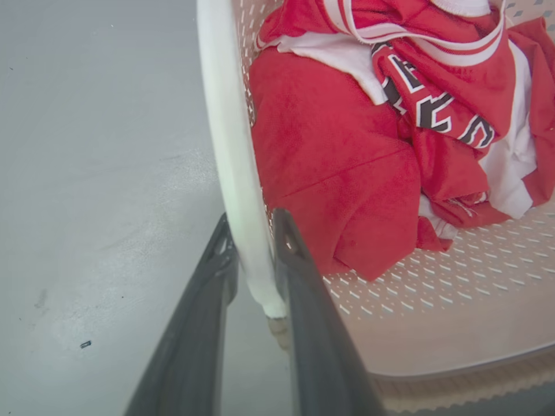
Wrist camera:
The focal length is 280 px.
Input: The surface at (68,256): less than 50cm from camera?
Output: Yep
Input: Which is more close to camera, the surface at (338,138) or the surface at (121,309)?
Output: The surface at (338,138)
Input: Distance, the surface at (50,390) to the surface at (121,309)?
Output: 11.7cm
Input: Looking at this photo, what's the depth of the surface at (17,119)?
Output: 23.0cm
Input: Measure the straight-line distance from the surface at (48,318) to the surface at (17,119).
Output: 18.3cm
Input: What's the depth to the surface at (48,318)?
Output: 25.3cm
Input: Tell me the distance from the viewpoint to the surface at (50,390).
Output: 26.3cm
Input: Give me the range from the camera to the surface at (184,127).
Output: 24.3cm
